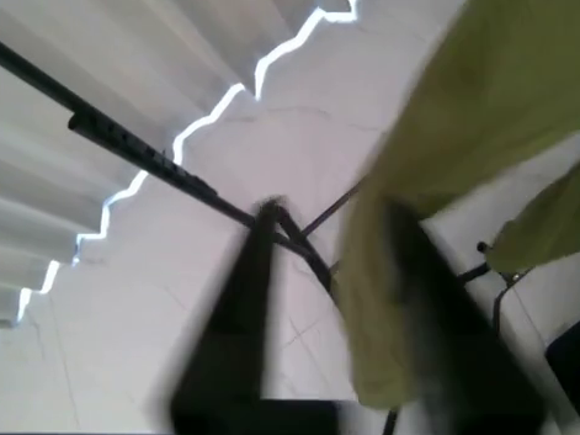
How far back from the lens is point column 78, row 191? 1.44 m
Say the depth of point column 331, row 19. 1.37 m
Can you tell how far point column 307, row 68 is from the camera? 1.35 m
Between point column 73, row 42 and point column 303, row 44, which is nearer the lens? point column 73, row 42
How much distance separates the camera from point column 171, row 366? 1.18 m
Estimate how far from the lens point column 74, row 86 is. 1.15 m
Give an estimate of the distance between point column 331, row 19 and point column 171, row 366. 1.24 m
